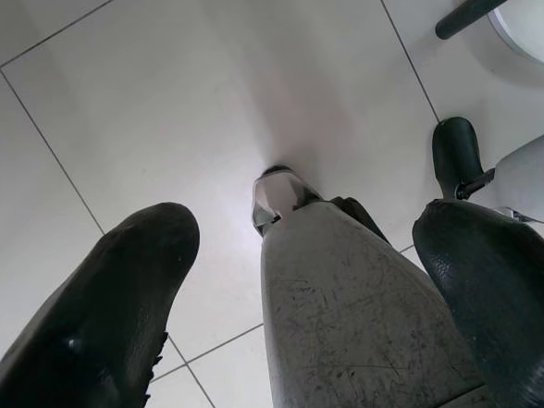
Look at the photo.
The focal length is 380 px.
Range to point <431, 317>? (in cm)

Approximately 10.8 cm

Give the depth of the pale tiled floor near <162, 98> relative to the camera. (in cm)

Approximately 59.7 cm

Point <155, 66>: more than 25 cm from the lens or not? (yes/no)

Yes

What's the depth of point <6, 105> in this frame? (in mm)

Approximately 603 mm

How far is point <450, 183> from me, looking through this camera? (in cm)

Approximately 58.7 cm

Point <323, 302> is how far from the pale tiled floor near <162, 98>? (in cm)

Approximately 54.2 cm

